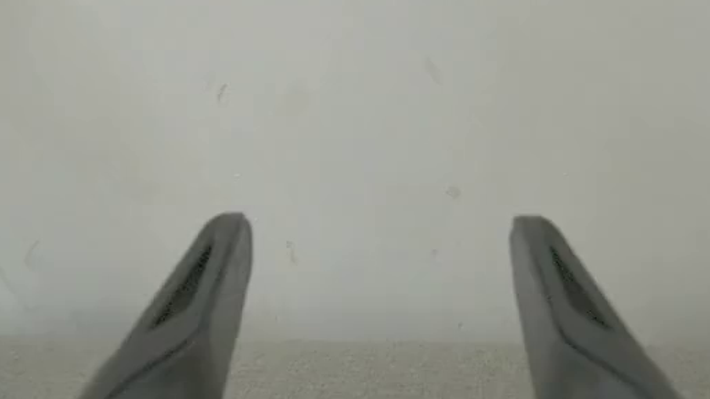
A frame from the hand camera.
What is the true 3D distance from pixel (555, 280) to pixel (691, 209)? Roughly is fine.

37 cm

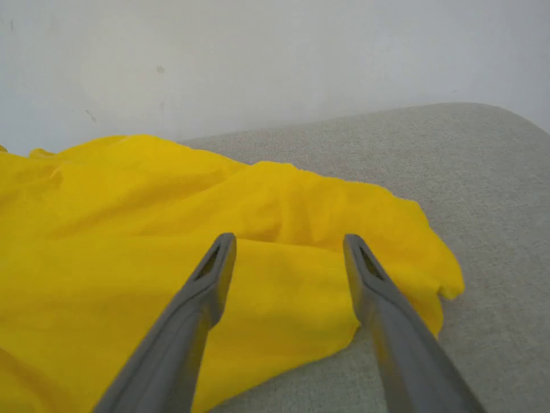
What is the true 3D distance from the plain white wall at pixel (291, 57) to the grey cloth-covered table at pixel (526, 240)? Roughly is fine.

33 cm

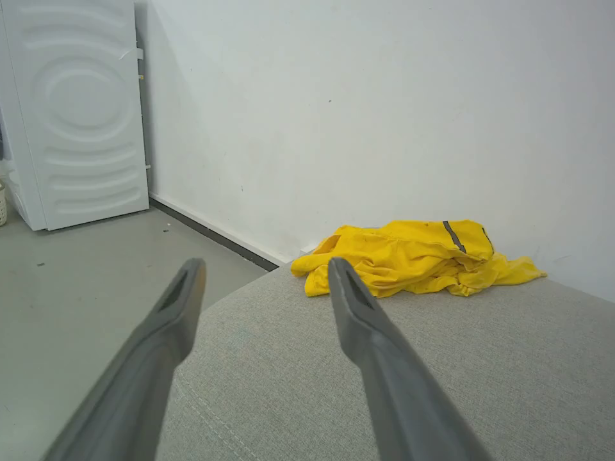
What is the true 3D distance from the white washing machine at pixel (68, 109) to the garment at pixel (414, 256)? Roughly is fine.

125 cm

